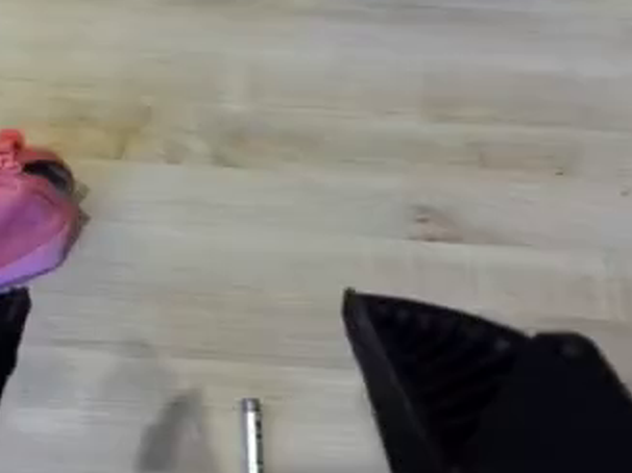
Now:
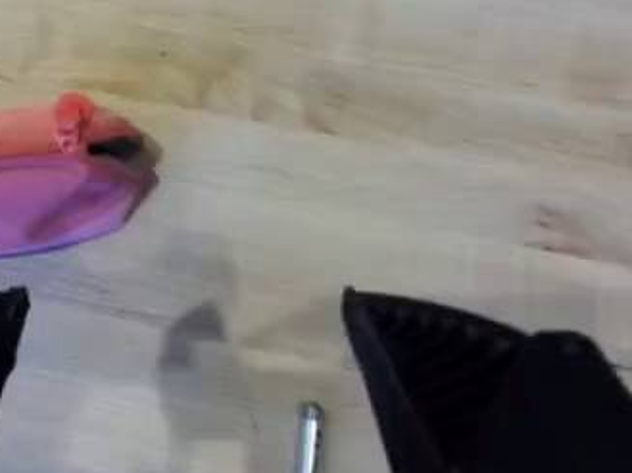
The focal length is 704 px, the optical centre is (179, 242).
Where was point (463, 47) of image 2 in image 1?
[333, 88]
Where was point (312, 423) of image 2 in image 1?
[251, 417]
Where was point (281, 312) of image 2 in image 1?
[211, 323]
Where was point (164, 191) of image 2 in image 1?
[95, 230]
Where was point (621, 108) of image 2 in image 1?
[466, 123]
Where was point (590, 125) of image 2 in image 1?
[445, 138]
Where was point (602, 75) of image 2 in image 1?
[446, 100]
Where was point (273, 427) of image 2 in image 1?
[218, 429]
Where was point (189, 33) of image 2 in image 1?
[103, 99]
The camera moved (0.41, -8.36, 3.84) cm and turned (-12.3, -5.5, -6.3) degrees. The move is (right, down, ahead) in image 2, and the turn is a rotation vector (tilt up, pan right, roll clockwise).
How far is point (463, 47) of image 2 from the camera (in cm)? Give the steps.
In image 1: (333, 88)
Lens distortion: small
Without the rotation = (333, 88) rotated by (12.3, 5.5, 6.3) degrees = (447, -63)
Disparity in y = -63 − 47 = -110 px
Pixels from centre = -63 − 242 = -305 px
Depth = (focal length × move down − pixels from centre × move ahead) / disparity = (704 × (-8.36) − (-305) × 3.84) / (-110) = (-5885.44 − (-1171.2)) / (-110) = -4714.24 / (-110) = 42.9 cm
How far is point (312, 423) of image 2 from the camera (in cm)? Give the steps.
In image 1: (251, 417)
Lens distortion: small
Without the rotation = (251, 417) rotated by (12.3, 5.5, 6.3) degrees = (306, 274)
Disparity in y = 274 − 423 = -149 px
Pixels from centre = 274 − 242 = 32 px
Depth = (focal length × move down − pixels from centre × move ahead) / disparity = (704 × (-8.36) − 32 × 3.84) / (-149) = (-5885.44 − 122.88) / (-149) = -6008.32 / (-149) = 40.3 cm
